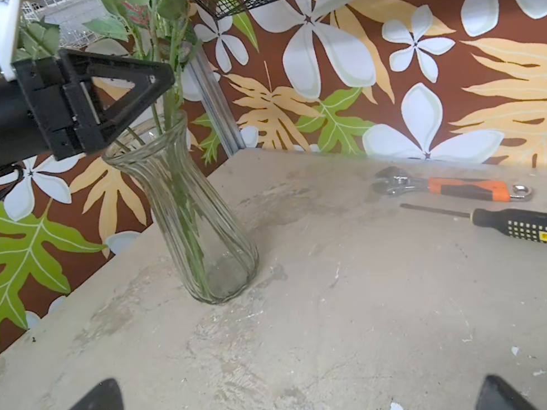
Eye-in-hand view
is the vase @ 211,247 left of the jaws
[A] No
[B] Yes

B

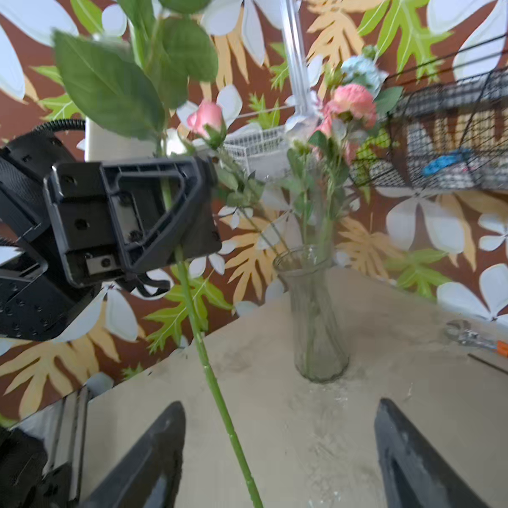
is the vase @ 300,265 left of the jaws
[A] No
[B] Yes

A

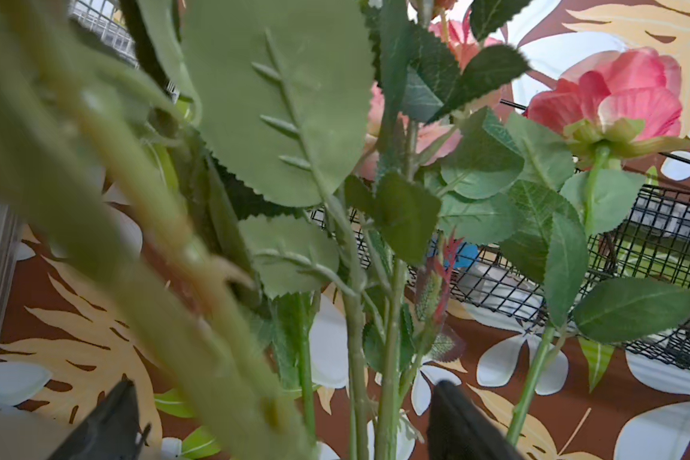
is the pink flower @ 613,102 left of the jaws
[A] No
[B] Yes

A

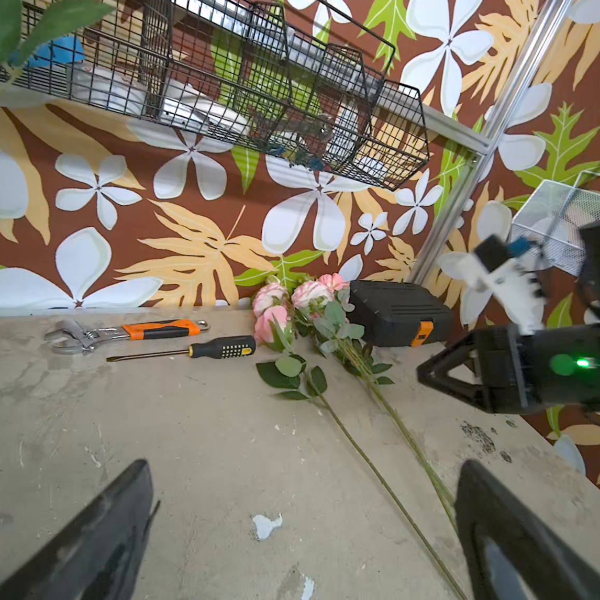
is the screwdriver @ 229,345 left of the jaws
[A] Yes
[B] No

A

